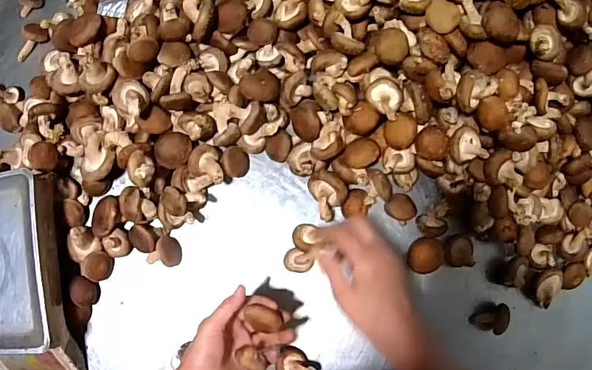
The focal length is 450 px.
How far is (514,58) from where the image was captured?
521 millimetres

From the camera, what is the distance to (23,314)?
0.484 meters

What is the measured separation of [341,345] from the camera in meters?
0.601

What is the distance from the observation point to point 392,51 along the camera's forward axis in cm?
54.5

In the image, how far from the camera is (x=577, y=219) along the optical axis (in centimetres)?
59.9

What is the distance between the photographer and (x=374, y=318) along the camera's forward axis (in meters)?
0.420

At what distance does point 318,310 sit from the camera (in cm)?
59.8

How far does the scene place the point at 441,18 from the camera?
1.659 feet
